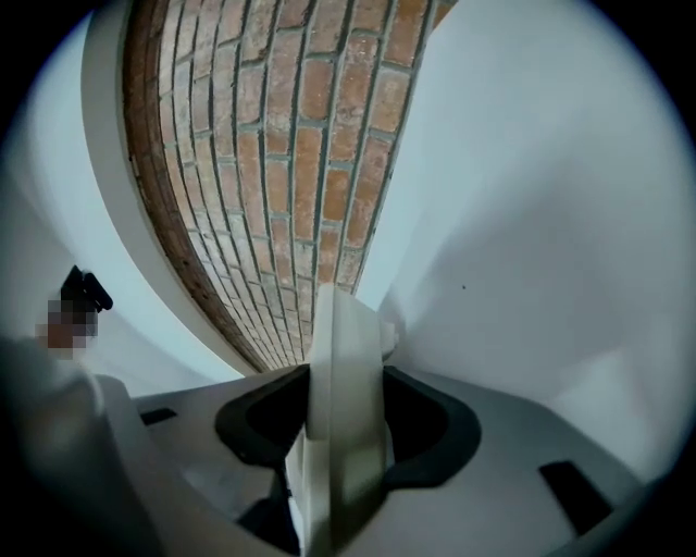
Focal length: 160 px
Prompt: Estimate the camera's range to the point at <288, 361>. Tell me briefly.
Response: Its depth is about 110.0 centimeters.

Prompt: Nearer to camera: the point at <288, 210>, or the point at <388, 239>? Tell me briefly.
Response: The point at <388, 239> is closest.

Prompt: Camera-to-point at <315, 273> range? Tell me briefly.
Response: The camera is 43.6 centimeters from the point at <315, 273>.

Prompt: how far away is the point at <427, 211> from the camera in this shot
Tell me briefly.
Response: Estimated at 16.6 centimeters.

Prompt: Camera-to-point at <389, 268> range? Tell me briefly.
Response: Approximately 26.3 centimeters.

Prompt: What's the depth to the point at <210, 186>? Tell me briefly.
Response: Somewhere near 27.2 centimeters.

